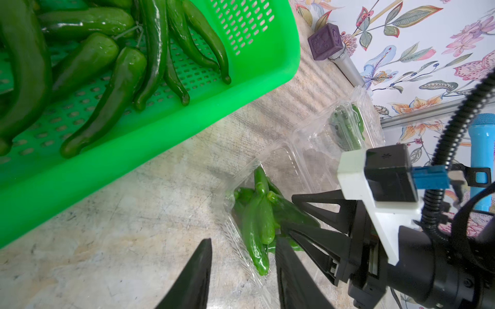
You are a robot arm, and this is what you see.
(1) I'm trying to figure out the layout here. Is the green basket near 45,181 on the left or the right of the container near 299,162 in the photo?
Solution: left
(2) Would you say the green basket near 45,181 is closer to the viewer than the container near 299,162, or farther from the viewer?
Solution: closer
